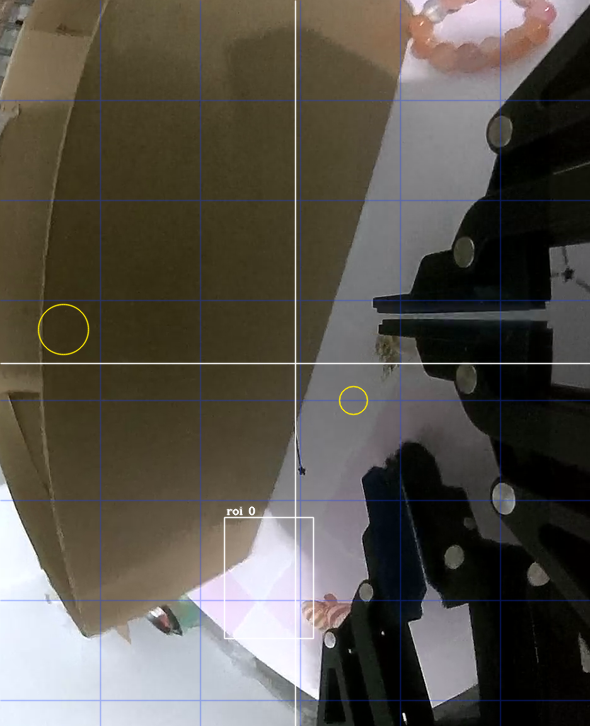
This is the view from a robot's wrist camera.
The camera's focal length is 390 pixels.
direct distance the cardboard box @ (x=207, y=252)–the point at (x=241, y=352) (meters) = 0.039
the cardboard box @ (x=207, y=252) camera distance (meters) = 0.094
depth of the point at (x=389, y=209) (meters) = 0.137
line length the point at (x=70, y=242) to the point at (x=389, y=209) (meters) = 0.114
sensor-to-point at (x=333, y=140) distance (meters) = 0.111
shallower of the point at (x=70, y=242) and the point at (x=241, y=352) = point at (x=70, y=242)
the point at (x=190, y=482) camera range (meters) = 0.136
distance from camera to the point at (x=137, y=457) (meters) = 0.107
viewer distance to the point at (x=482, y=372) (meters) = 0.073
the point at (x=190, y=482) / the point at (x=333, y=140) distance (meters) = 0.130
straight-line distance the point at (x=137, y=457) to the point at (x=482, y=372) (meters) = 0.095
